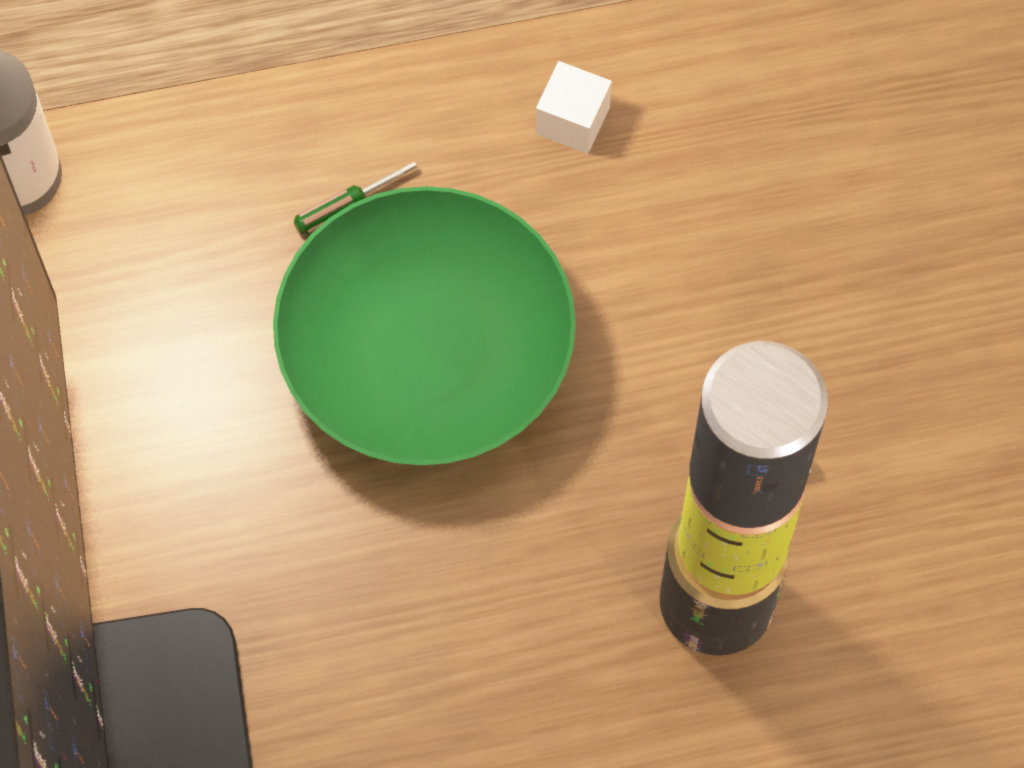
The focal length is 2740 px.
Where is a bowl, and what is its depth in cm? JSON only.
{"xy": [424, 325], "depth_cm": 183.1}
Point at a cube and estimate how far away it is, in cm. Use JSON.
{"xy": [573, 107], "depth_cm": 185.2}
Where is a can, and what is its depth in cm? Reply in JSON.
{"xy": [756, 433], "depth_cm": 142.8}
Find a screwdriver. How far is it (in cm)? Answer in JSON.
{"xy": [340, 202], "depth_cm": 185.1}
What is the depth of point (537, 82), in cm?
190.3
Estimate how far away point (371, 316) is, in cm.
183.3
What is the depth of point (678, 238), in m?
1.86
